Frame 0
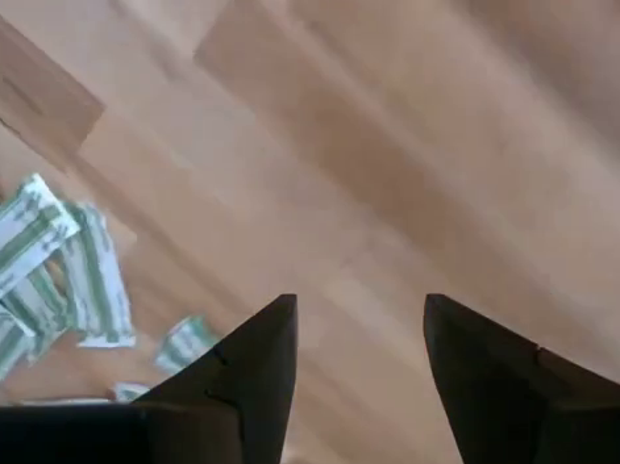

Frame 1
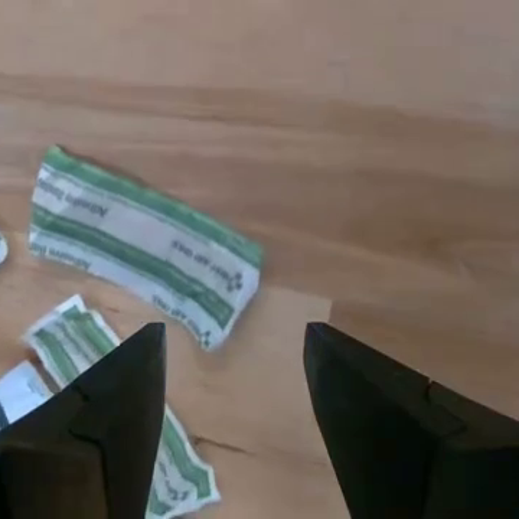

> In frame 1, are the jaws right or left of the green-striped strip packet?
Right.
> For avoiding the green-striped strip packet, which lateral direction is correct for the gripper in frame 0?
Right.
